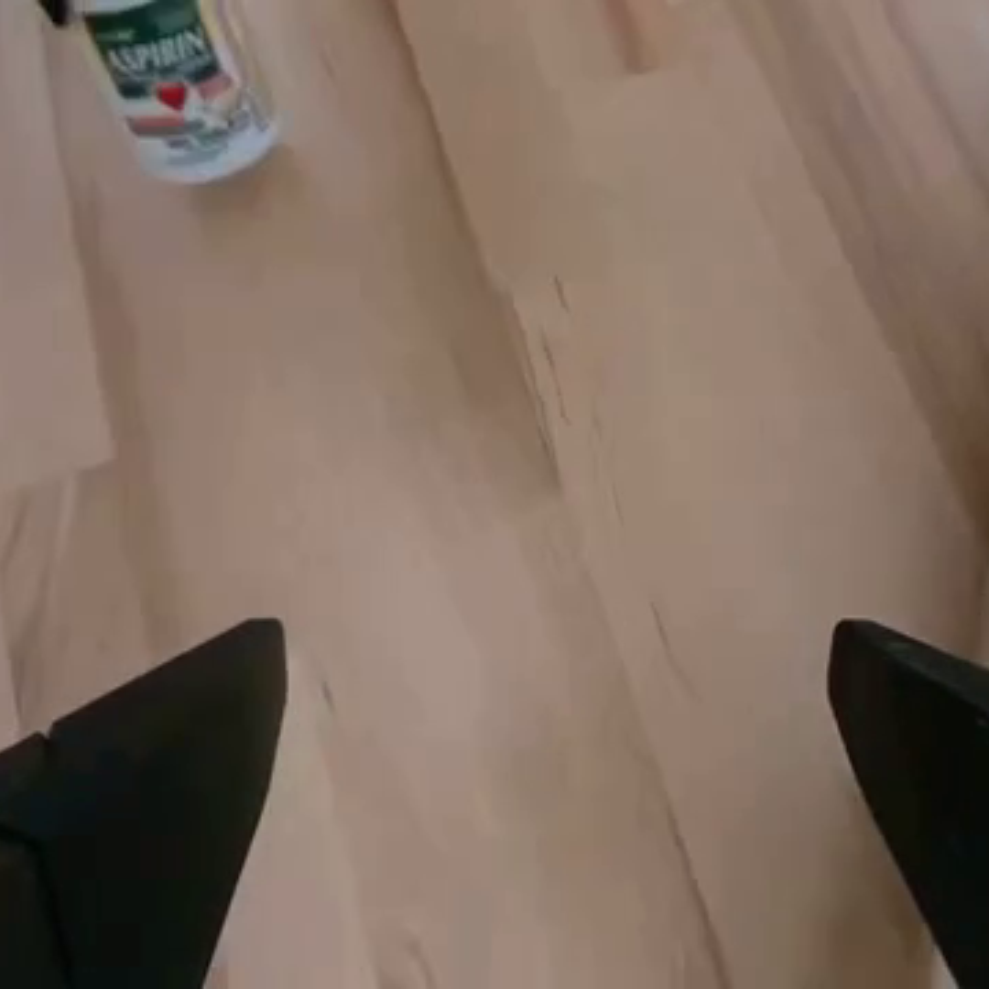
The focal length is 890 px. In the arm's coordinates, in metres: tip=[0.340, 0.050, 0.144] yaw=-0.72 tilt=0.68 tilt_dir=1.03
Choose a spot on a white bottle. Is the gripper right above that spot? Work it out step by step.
White bottle: pixel (182, 83)
Where the gripper would land: (600, 729)
Error right in the picture ≈ -0.114 m
Error up in the picture ≈ 0.180 m
Picture right, in the arm's axes = (cos(yaw), sin(yaw)) = (cos(-0.72), sin(-0.72)) = (0.752, -0.659)
Picture up, in the arm's axes = (-sin(yaw), cos(yaw)) = (0.659, 0.752)
Move = error right * picture right + error up * picture up = -0.114 * (0.752, -0.659) + 0.180 * (0.659, 0.752) = (0.033, 0.210) m
New position = tip + move = (0.340, 0.050) + (0.033, 0.210) = (0.373, 0.260) m
Distance to move = sqrt(0.033^2 + 0.210^2) = 0.213 m
Lined up (within 0.02 m)? 0.213 >= 0.02, so no
